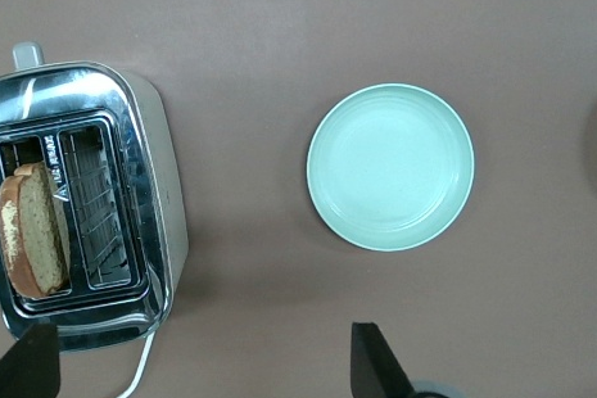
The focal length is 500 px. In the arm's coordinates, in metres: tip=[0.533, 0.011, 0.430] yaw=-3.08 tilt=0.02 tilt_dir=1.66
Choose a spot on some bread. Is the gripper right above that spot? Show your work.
Bread: at (32, 226)
Where the gripper would land: (229, 158)
Gap right in the image: about -0.154 m
Gap up in the image: about -0.023 m
Image right, in the arm's axes = (cos(yaw), sin(yaw)) = (cos(-3.08), sin(-3.08)) = (-0.998, -0.062)
Image up, in the arm's axes = (-sin(yaw), cos(yaw)) = (0.062, -0.998)
Move = gap right * image right + gap up * image up = -0.154 * (-0.998, -0.062) + (-0.023) * (0.062, -0.998) = (0.152, 0.033) m
Goal = tip + move = (0.533, 0.011) + (0.152, 0.033) = (0.685, 0.044) m
Distance to move = sqrt(0.152^2 + 0.033^2) = 0.156 m
Lined up (within 0.02 m)? 0.156 >= 0.02, so no
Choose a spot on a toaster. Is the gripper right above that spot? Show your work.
Toaster: at (86, 120)
Where the gripper would land: (229, 158)
Gap right in the image: about -0.115 m
Gap up in the image: about 0.059 m
Image right, in the arm's axes = (cos(yaw), sin(yaw)) = (cos(-3.08), sin(-3.08)) = (-0.998, -0.062)
Image up, in the arm's axes = (-sin(yaw), cos(yaw)) = (0.062, -0.998)
Move = gap right * image right + gap up * image up = -0.115 * (-0.998, -0.062) + 0.059 * (0.062, -0.998) = (0.118, -0.052) m
Goal = tip + move = (0.533, 0.011) + (0.118, -0.052) = (0.651, -0.041) m
Distance to move = sqrt(0.118^2 + (-0.052)^2) = 0.129 m
Lined up (within 0.02 m)? 0.129 >= 0.02, so no
